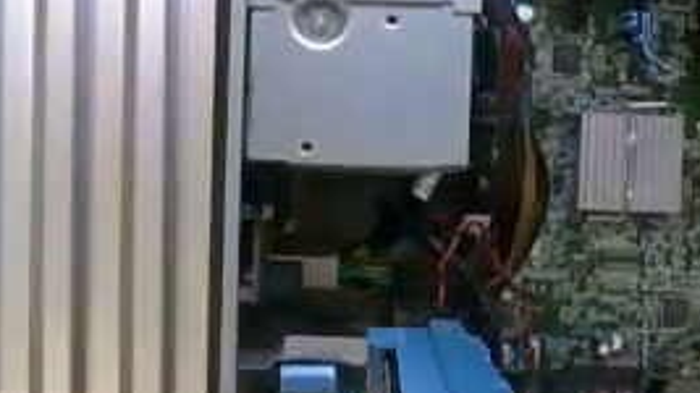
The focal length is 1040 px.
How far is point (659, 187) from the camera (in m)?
0.442
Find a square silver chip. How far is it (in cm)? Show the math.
Pixel: (630, 145)
Endpoints: (630, 108), (630, 213)
Size in the image = 213 - 108 = 105 px
Actual size ≈ 4.4 cm
Depth = focal length * actual size / size in the image = 1040 * 4.4 / 105 = 43.6 cm
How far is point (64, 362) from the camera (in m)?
0.465
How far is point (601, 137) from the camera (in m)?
0.441
